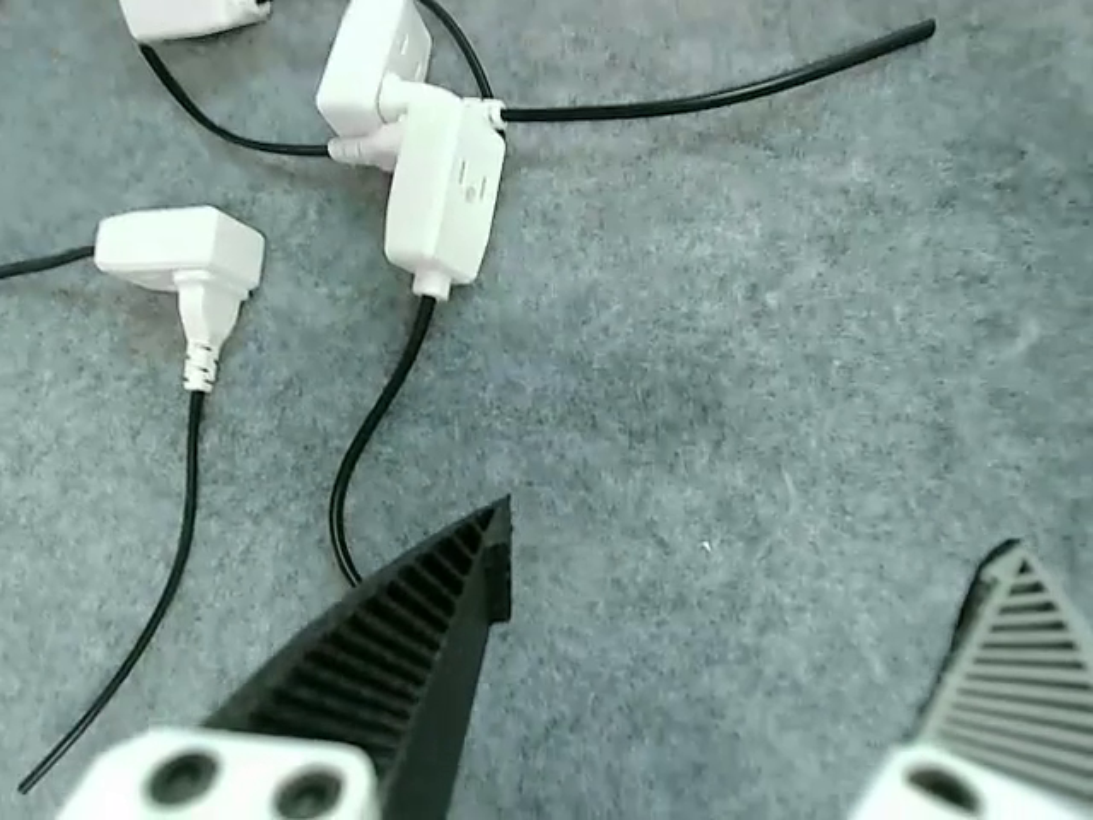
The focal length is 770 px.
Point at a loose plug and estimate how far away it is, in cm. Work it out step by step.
Position in the image: (180, 251)
Opposite edges: (94, 251), (238, 315)
Span in the image = sqrt((238 - 94)^2 + (315 - 251)^2) = 158 px
Actual span: about 4.9 cm
Distance from the camera = focal length * actual span / span in the image = 770 * 4.9 / 158 = 23.9 cm
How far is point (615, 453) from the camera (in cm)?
21.4
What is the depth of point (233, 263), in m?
0.25
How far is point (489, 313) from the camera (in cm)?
23.6
